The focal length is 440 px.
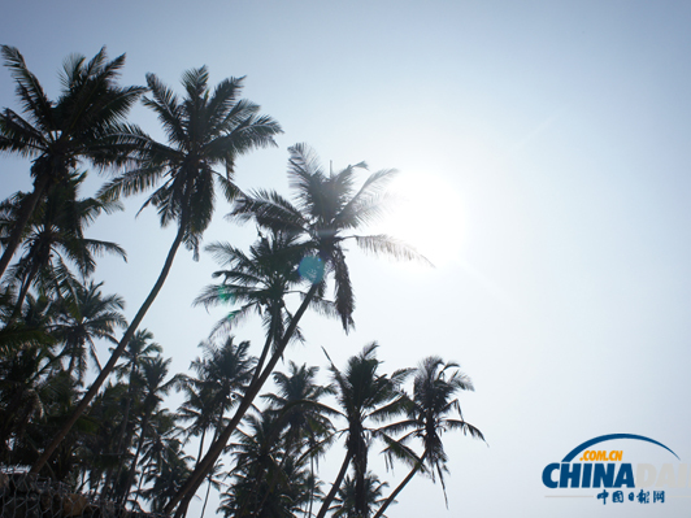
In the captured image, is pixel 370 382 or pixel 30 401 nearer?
pixel 30 401

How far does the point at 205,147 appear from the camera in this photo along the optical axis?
49.2 ft

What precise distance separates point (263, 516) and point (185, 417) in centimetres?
885

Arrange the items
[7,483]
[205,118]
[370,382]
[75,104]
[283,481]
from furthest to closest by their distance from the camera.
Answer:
[283,481], [370,382], [205,118], [75,104], [7,483]

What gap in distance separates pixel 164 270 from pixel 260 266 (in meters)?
3.65

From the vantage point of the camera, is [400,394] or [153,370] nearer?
[400,394]

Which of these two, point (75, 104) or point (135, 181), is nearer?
point (75, 104)

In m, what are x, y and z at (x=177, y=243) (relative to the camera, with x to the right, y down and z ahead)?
(-5.49, -0.51, 14.36)

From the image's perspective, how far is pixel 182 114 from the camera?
15.0 metres

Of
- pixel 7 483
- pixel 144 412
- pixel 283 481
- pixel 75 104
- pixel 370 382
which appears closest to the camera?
pixel 7 483

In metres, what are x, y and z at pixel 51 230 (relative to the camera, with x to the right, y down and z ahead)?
(-10.61, -1.03, 15.87)

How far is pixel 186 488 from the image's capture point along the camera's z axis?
12989 millimetres

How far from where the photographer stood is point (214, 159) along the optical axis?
15.3 meters

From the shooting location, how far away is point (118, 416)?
29588 mm

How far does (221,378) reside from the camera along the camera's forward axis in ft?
86.9

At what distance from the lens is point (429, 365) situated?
23.0 m

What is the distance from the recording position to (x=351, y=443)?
1689 cm

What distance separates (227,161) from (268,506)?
1021 inches

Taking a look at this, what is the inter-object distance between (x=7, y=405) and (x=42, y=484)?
8.89m

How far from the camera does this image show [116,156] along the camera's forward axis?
14.0 meters

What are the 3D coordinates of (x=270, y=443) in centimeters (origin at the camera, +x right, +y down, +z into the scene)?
(-384, 947, 2257)

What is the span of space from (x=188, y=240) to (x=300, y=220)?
4117 mm

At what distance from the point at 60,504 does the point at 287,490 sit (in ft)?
96.7
